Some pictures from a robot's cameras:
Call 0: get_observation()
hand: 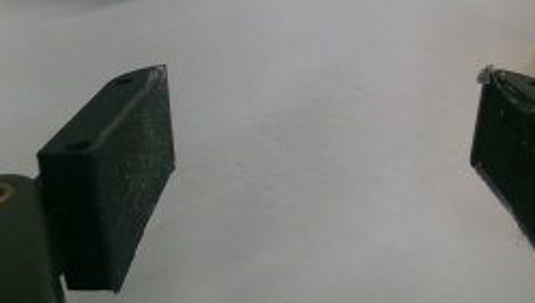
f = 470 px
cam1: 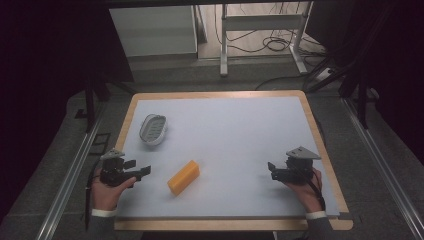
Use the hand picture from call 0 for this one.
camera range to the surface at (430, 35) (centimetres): 20
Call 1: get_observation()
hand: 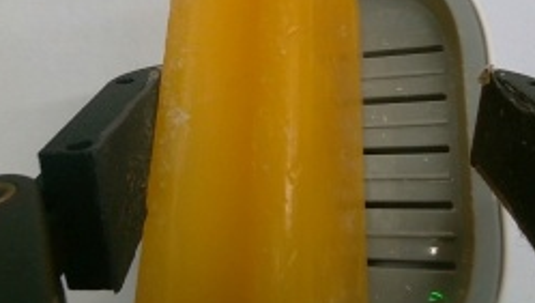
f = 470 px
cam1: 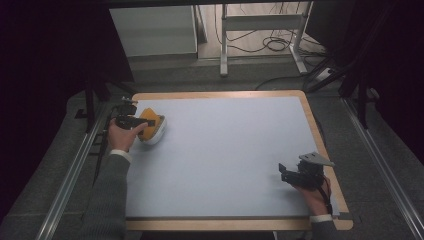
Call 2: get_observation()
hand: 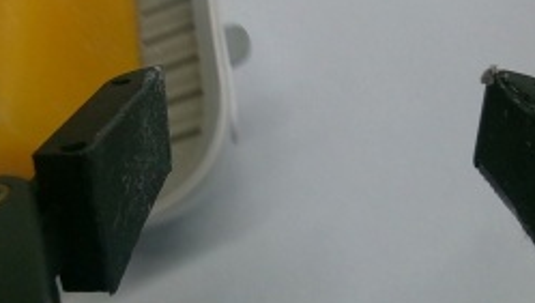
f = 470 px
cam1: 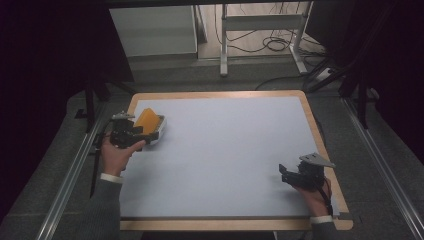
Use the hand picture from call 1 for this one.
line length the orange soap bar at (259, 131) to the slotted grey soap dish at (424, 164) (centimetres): 8
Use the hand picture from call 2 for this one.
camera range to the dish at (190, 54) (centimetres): 20
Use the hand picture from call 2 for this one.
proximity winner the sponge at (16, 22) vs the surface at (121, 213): surface at (121, 213)
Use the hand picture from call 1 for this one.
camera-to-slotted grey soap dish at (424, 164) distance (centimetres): 14
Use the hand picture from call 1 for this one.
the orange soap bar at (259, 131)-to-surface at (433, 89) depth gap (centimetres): 6
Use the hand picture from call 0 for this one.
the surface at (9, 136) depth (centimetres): 15
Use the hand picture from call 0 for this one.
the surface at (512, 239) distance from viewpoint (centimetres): 17
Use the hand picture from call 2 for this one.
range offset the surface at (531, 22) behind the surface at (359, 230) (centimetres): 7
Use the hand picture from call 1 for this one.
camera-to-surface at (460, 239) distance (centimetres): 14
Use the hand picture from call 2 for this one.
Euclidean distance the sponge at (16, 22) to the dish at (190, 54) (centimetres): 8
